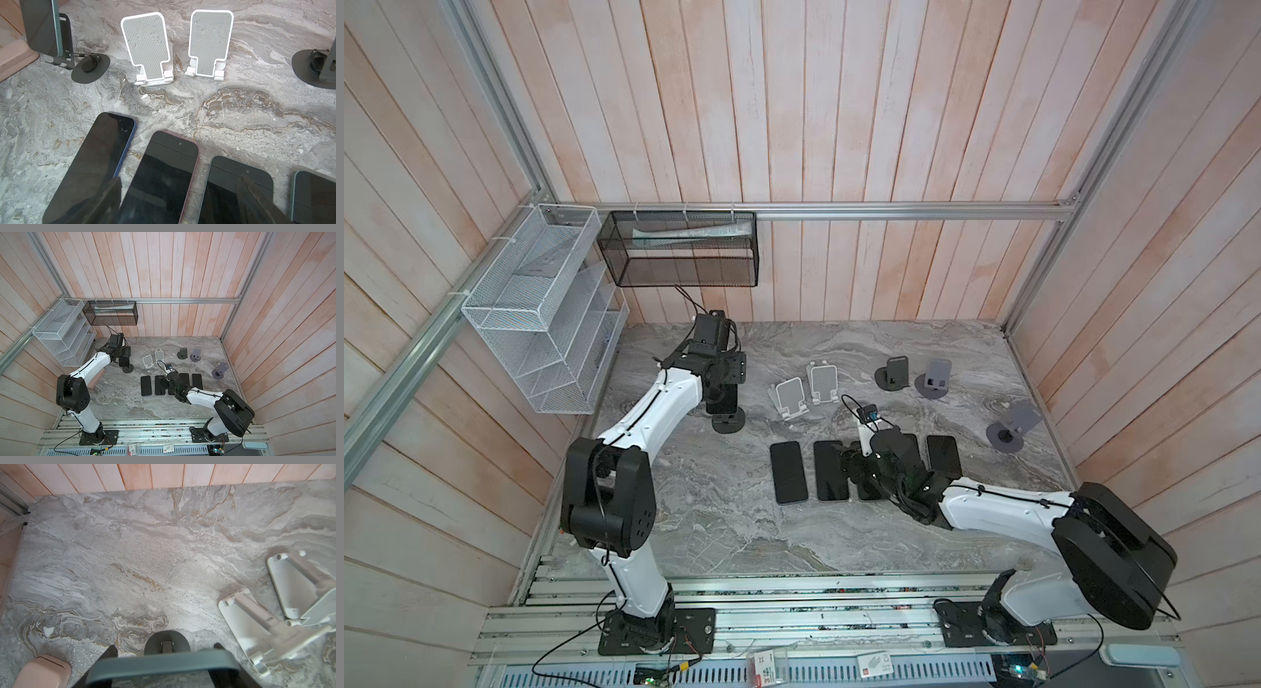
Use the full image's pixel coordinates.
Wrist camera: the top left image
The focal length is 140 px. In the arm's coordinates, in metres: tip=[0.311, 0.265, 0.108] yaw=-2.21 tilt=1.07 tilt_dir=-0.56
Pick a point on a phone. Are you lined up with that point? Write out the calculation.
Phone: at (40, 19)
Where the gripper would land, going straight down: (188, 192)
Gap right in the picture: about -0.217 m
Gap up in the picture: about 0.221 m
Picture right, in the arm's axes = (cos(yaw), sin(yaw)) = (cos(-2.21), sin(-2.21)) = (-0.597, -0.803)
Picture up, in the arm's axes = (-sin(yaw), cos(yaw)) = (0.803, -0.597)
Move = gap right * picture right + gap up * picture up = -0.217 * (-0.597, -0.803) + 0.221 * (0.803, -0.597) = (0.307, 0.042) m
Goal = tip + move = (0.311, 0.265) + (0.307, 0.042) = (0.618, 0.307) m
Length of the move = sqrt(0.307^2 + 0.042^2) = 0.310 m
Lined up (within 0.02 m)? 0.310 >= 0.02, so no
